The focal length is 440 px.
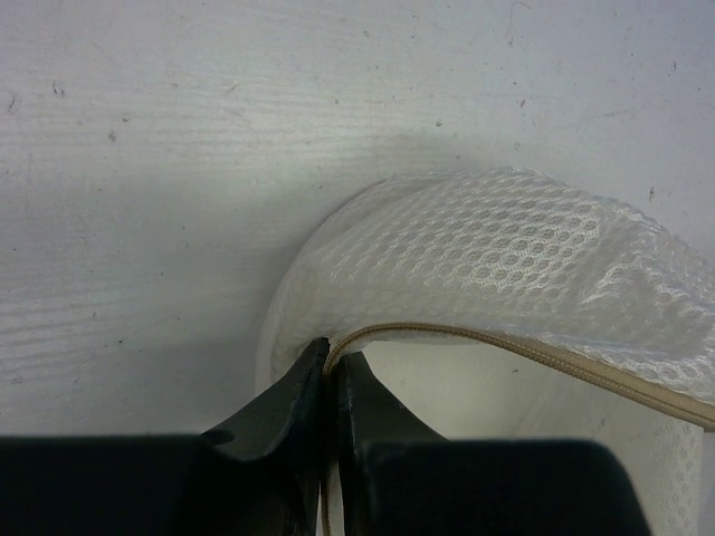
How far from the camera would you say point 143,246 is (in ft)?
0.473

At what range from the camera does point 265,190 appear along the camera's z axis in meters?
0.156

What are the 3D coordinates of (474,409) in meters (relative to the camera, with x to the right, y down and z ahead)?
(0.053, 0.067, 0.210)

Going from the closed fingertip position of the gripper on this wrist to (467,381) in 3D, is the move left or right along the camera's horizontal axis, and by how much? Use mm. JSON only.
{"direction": "right", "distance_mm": 57}

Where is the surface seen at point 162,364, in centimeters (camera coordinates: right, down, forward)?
(-7.2, 3.3, 15.3)

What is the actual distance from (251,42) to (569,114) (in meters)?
0.145

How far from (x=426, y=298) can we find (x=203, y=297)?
7.9 cm

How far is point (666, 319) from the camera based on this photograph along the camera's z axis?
0.162 metres

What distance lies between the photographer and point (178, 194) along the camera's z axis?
14.5 centimetres

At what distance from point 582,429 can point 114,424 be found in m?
0.221

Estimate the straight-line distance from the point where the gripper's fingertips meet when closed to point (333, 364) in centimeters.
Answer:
3.1

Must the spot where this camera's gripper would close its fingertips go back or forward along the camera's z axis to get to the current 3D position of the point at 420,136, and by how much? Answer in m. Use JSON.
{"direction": "forward", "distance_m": 0.027}

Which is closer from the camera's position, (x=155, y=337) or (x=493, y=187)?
(x=155, y=337)

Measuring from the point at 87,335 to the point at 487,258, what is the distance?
14.1cm

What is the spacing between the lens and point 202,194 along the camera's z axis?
148 millimetres

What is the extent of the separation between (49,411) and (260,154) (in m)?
0.111

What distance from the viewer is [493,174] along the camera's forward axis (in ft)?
0.590

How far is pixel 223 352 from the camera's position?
161mm

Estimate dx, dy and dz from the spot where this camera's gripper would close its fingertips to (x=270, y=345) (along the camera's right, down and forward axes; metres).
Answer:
(-0.027, 0.003, 0.013)

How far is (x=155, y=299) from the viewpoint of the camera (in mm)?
149

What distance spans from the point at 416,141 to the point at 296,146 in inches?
1.93

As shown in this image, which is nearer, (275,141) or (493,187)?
(275,141)

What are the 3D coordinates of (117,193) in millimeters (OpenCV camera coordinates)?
(-79, -25, 138)

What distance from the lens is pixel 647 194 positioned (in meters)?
0.233

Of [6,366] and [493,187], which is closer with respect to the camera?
[6,366]

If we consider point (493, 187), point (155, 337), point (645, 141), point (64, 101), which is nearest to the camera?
point (64, 101)

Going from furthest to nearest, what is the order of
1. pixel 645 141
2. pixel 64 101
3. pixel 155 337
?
pixel 645 141, pixel 155 337, pixel 64 101
